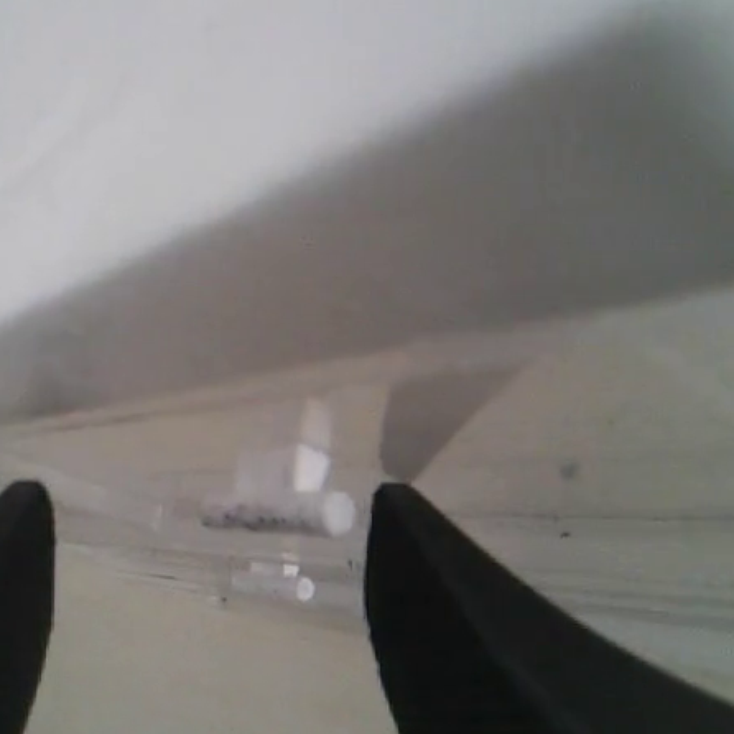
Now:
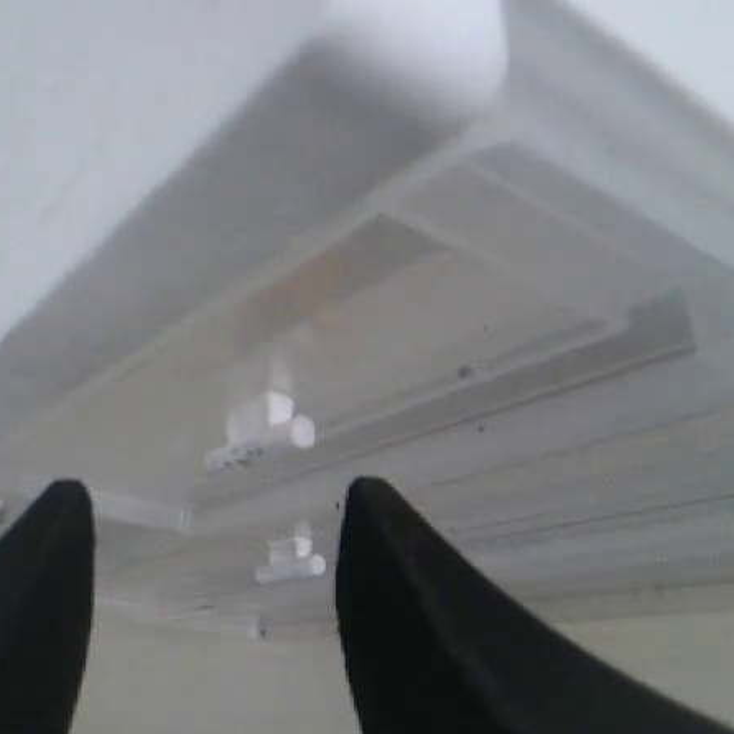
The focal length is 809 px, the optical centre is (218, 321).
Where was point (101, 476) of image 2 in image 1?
[73, 473]
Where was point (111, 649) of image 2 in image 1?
[70, 576]
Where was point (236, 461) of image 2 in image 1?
[240, 520]
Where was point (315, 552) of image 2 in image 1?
[304, 575]
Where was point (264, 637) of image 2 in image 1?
[224, 605]
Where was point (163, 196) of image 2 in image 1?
[212, 247]
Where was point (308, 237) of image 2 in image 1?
[441, 341]
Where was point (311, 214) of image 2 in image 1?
[465, 318]
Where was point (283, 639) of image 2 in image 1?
[249, 614]
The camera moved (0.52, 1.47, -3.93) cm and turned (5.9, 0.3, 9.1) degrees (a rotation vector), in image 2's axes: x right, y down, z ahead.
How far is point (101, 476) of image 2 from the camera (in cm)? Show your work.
Match in image 1: (73, 473)
Lens distortion: small
With the camera's turn undone = (73, 473) rotated by (-5.9, -0.3, -9.1) degrees = (98, 583)
Parallax in y = 583 - 476 = 107 px
Pixels from centre = 583 - 321 = 262 px
Depth = (focal length · move down - pixels from centre · move ahead) / parallax = (809 · 1.47 - 262 · (-3.93)) / 107 = (1189.23 - (-1029.66)) / 107 = 2218.89 / 107 = 20.7 cm
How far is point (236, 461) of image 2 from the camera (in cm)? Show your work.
Match in image 1: (240, 520)
Lens distortion: small
With the camera's turn undone = (240, 520) rotated by (-5.9, -0.3, -9.1) degrees = (275, 605)
Parallax in y = 605 - 461 = 144 px
Pixels from centre = 605 - 321 = 284 px
Depth = (focal length · move down - pixels from centre · move ahead) / parallax = (809 · 1.47 - 284 · (-3.93)) / 144 = (1189.23 - (-1116.12)) / 144 = 2305.35 / 144 = 16.0 cm
